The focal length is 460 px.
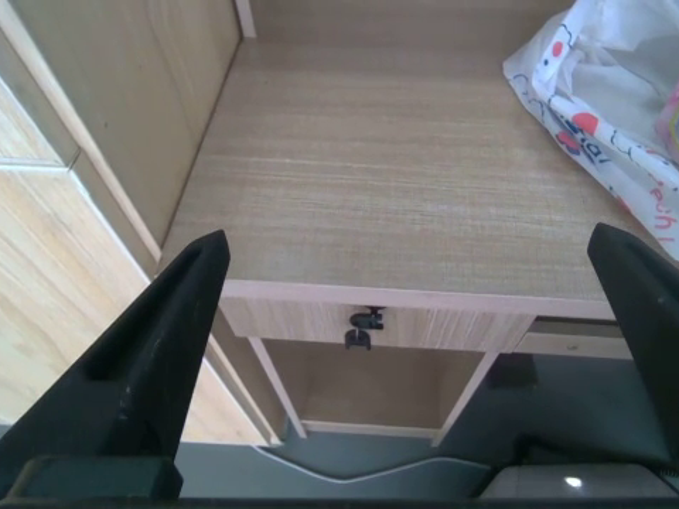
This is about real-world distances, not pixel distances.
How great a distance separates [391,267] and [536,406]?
2.708ft

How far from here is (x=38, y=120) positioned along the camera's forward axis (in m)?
0.251

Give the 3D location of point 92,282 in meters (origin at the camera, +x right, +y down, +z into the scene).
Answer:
(-0.205, 0.023, 0.391)

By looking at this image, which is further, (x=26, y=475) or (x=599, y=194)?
(x=599, y=194)

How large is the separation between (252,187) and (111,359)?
1.116 ft

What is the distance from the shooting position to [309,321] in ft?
1.447

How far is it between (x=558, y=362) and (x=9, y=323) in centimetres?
105.5

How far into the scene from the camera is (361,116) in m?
0.469

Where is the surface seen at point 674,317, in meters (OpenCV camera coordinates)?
(0.067, 0.013, 0.088)

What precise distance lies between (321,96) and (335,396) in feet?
2.019

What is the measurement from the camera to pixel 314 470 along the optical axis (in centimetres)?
95.1

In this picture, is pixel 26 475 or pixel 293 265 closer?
pixel 26 475

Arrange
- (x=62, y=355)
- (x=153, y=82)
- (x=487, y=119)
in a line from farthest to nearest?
1. (x=62, y=355)
2. (x=487, y=119)
3. (x=153, y=82)

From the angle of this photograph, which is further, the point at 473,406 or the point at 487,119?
the point at 473,406

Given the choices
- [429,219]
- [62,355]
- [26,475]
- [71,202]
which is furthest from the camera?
[62,355]

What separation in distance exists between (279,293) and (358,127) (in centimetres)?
19.1

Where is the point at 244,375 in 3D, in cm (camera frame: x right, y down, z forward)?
(-13.4, 17.2, 65.7)

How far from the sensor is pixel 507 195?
16.08 inches

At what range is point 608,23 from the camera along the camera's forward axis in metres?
0.486

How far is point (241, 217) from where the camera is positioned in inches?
15.70

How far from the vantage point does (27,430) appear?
7.3 centimetres

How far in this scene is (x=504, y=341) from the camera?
459 mm

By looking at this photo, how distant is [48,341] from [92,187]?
0.999 feet
